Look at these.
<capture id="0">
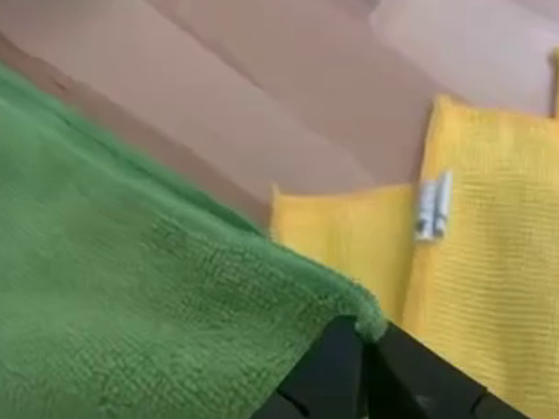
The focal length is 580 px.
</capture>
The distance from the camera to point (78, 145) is 19.7 centimeters.
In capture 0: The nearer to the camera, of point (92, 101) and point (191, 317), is point (191, 317).
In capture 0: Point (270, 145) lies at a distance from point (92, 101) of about 6.4 centimeters.
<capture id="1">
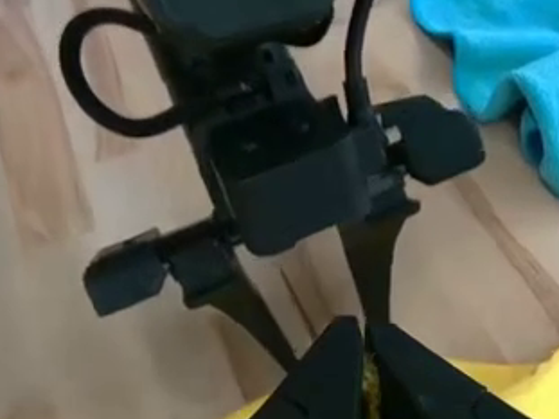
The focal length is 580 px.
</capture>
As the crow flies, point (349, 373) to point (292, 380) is 0.8 centimeters.
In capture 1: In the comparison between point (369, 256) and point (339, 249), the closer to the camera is point (369, 256).
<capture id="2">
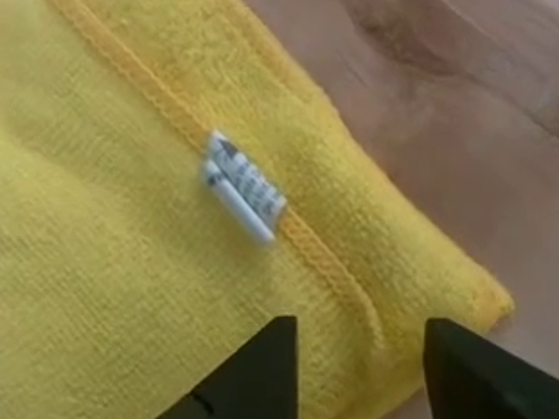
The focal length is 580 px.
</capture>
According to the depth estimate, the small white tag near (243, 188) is 11.7 centimeters from the camera.
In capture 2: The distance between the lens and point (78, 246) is 12.2 centimeters.
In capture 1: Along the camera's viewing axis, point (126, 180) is 36.8 centimeters out.
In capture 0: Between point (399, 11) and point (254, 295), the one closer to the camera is point (254, 295).
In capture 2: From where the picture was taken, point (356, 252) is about 11.2 centimeters away.
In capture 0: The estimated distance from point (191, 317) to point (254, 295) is 1.9 centimeters.
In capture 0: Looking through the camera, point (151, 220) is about 17.9 centimeters away.
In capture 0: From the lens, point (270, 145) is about 20.1 centimeters away.
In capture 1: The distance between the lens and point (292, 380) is 7.6 centimeters.
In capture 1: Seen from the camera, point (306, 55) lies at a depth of 41.8 centimeters.
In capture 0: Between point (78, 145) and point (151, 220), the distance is 4.1 centimeters.
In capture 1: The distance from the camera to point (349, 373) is 7.9 centimeters.
